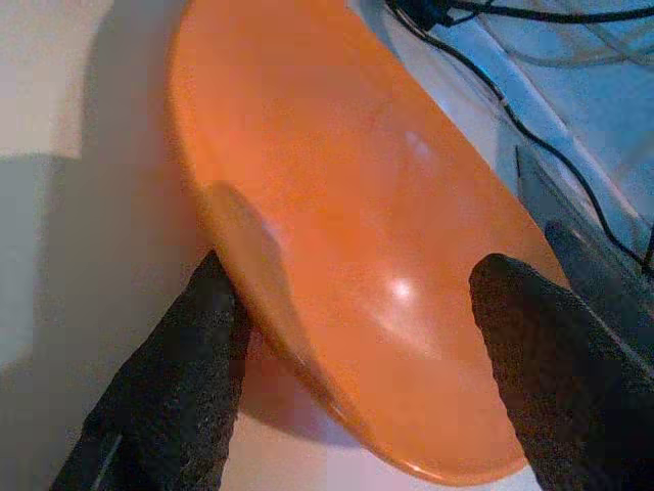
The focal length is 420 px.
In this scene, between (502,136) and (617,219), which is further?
(617,219)

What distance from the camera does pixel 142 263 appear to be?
0.096m

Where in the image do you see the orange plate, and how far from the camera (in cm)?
(358,234), 16.2 cm

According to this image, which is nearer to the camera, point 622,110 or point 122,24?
point 122,24

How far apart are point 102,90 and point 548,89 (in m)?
0.453

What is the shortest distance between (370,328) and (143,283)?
0.242 ft

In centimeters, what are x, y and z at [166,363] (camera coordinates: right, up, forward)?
(-2.5, -1.7, 6.2)

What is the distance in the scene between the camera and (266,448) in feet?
0.309

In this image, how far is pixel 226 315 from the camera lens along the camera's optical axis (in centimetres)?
7.3

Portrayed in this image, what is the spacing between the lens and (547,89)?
43.2 centimetres

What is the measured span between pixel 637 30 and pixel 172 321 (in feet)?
1.626

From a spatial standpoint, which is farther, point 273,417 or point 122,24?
point 122,24

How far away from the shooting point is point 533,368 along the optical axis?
75 mm

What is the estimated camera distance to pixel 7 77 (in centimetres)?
9.8

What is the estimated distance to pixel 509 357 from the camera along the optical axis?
84 millimetres

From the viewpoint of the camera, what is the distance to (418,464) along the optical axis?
0.304 ft

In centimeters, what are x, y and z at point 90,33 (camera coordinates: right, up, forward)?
(-6.9, 6.3, 11.8)
